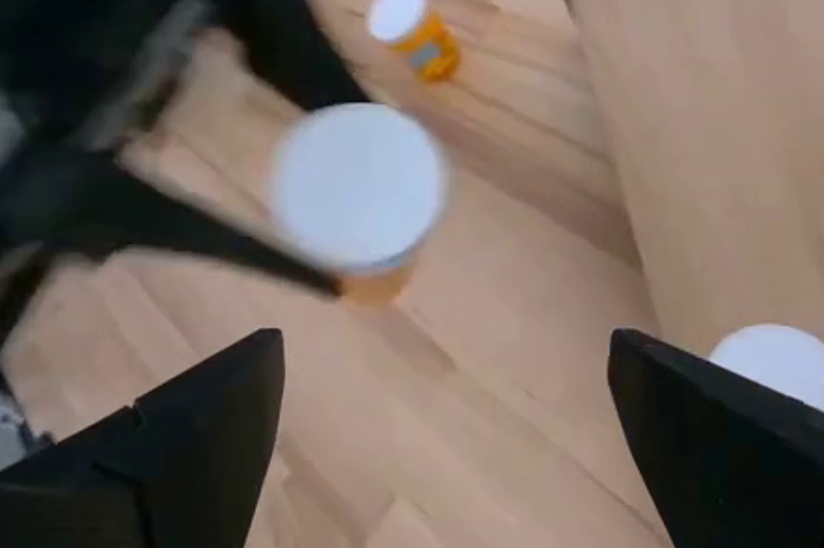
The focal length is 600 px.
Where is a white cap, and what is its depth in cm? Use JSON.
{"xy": [357, 198], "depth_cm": 16.1}
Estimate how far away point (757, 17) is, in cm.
31.3
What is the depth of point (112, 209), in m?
0.154
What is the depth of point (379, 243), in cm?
15.7
